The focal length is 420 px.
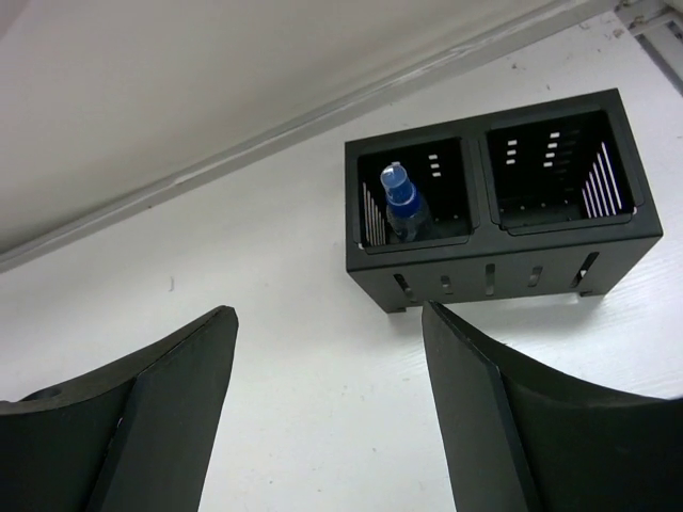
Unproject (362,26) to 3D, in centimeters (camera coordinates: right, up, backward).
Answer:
(2.0, 24.6, -44.2)

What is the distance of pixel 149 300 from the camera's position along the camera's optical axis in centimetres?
49.4

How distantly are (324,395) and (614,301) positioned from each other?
0.262m

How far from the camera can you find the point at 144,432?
0.082 metres

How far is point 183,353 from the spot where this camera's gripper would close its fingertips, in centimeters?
5.8

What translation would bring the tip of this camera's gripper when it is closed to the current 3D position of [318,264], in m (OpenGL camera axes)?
(-0.021, 0.014, -0.292)

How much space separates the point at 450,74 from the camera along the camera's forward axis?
1.570 ft

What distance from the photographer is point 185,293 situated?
0.481 m

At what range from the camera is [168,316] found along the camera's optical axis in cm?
47.8

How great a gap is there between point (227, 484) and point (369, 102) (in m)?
0.435

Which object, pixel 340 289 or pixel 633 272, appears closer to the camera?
pixel 633 272

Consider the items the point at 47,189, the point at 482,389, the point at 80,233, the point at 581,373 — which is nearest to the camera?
the point at 482,389

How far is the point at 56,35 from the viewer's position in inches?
14.20

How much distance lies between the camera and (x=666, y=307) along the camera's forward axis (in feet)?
1.092

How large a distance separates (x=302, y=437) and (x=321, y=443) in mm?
20

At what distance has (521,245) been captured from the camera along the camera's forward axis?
0.255 metres

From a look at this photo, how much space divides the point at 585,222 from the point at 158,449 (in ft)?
0.816

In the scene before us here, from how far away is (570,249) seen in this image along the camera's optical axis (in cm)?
25.0

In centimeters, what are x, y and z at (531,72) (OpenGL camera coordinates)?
(19.9, 19.8, -44.1)

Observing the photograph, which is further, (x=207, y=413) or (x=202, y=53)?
(x=202, y=53)

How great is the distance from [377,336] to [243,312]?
0.149 m

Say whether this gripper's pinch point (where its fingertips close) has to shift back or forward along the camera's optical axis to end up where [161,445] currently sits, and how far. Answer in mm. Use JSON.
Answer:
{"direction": "back", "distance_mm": 60}

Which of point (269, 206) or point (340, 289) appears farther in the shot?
point (269, 206)

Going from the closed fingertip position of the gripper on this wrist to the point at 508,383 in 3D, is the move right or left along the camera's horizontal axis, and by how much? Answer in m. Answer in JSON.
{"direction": "right", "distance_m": 0.036}

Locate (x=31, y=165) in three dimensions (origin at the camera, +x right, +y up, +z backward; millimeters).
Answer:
(-368, 110, -491)

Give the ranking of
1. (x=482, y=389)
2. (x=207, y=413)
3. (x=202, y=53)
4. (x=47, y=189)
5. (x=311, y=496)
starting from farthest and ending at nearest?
1. (x=47, y=189)
2. (x=202, y=53)
3. (x=311, y=496)
4. (x=207, y=413)
5. (x=482, y=389)

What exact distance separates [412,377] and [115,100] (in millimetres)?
409
